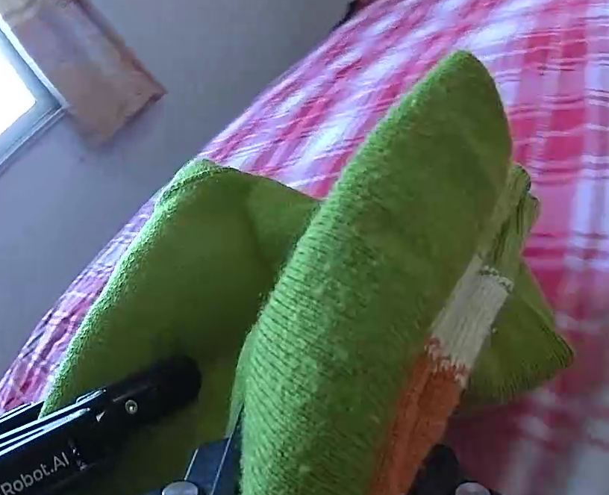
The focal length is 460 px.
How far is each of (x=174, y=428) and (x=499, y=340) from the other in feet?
0.399

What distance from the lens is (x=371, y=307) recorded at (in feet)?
0.260

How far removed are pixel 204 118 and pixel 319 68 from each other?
3.158 ft

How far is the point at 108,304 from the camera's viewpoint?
177 millimetres

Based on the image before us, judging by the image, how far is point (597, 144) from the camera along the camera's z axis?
23.0 centimetres

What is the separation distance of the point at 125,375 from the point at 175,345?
0.083ft

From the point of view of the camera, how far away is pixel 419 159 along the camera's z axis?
9.5 centimetres

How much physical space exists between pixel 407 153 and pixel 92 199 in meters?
1.550

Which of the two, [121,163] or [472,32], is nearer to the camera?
[472,32]

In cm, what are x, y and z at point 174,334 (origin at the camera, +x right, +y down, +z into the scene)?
(-5.4, 3.5, 18.1)

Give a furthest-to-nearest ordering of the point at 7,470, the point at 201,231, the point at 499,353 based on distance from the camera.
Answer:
1. the point at 201,231
2. the point at 499,353
3. the point at 7,470

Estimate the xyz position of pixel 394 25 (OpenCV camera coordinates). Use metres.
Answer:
(0.168, -0.431, 0.798)

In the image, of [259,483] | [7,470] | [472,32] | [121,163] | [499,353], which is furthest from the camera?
[121,163]

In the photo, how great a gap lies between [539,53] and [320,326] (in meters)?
0.402

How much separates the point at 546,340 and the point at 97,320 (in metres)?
0.168

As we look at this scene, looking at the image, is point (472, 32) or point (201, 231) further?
point (472, 32)

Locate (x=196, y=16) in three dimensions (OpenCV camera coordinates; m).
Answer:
(-0.438, -0.939, 1.655)

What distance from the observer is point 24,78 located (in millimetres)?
1329

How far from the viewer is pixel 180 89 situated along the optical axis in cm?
160.2

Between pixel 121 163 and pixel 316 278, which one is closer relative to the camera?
pixel 316 278

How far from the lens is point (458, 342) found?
0.302 feet

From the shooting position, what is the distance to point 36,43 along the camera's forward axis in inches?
47.66

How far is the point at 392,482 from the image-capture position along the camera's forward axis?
74mm
